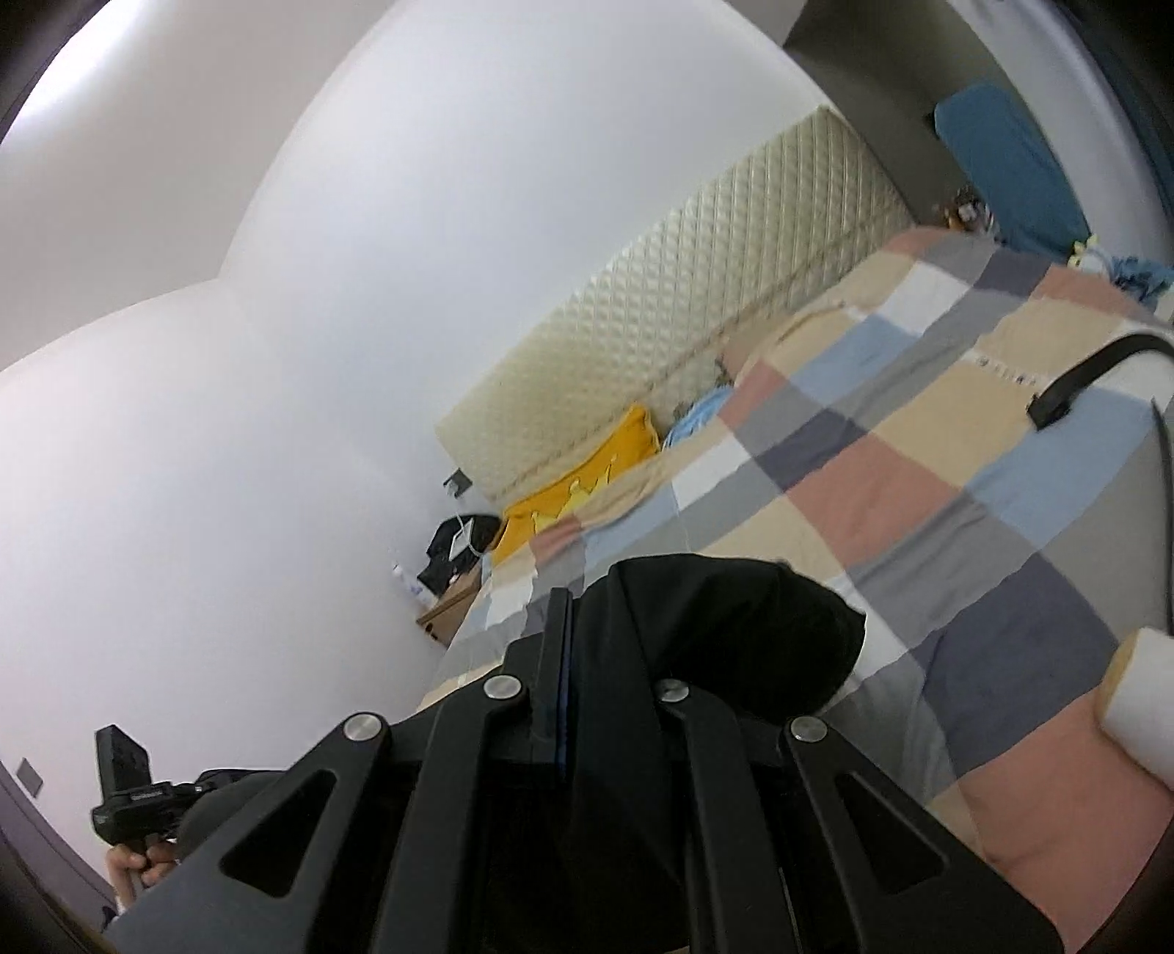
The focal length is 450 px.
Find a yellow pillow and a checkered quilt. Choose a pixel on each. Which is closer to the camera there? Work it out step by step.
Yellow pillow: pixel (633, 442), depth ~ 123.5 cm
Checkered quilt: pixel (874, 452), depth ~ 56.5 cm
Comparison: 56.5 < 123.5
Closer: checkered quilt
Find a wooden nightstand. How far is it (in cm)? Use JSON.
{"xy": [442, 621], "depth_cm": 159.6}
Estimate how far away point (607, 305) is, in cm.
125.6
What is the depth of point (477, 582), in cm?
150.2
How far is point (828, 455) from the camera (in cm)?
65.0
